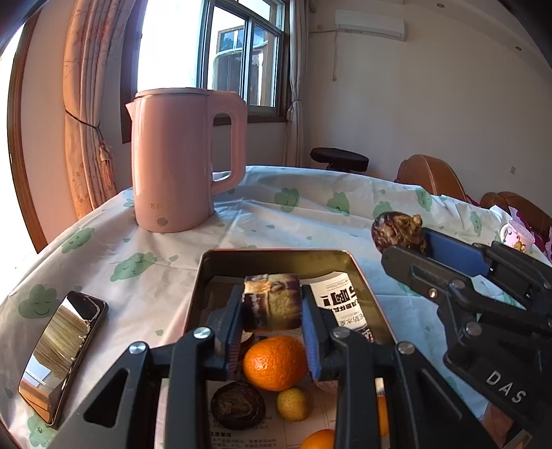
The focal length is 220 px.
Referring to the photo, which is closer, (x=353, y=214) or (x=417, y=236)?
(x=417, y=236)

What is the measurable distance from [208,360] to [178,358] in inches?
0.44

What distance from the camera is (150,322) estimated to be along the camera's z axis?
0.544 feet

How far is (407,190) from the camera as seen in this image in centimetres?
40.4

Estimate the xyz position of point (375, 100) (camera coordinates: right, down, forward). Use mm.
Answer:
(1102, -1395, 1960)

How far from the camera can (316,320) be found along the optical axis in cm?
8.4

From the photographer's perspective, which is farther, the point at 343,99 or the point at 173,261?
the point at 343,99

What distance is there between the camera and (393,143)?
2080 millimetres

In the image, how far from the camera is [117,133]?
708 mm

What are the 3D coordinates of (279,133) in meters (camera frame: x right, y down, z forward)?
(0.041, -0.947, 2.139)

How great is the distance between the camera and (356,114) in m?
2.130

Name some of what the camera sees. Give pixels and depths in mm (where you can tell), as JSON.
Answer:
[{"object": "white cloth", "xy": [313, 220], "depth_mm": 352}, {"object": "pink electric kettle", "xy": [181, 159], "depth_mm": 278}, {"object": "curtained window", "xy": [221, 52]}, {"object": "smartphone", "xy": [63, 352]}, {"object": "dark wrinkled fruit", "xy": [238, 406], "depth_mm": 97}, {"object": "rectangular metal tin", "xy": [274, 258], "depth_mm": 216}]

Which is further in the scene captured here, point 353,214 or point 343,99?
point 343,99

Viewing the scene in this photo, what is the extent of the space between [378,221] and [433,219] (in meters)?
0.370

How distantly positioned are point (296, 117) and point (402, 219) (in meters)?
2.309

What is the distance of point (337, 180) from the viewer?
409 millimetres

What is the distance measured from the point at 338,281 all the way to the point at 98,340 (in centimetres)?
25.6

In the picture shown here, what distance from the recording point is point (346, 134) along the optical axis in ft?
7.445
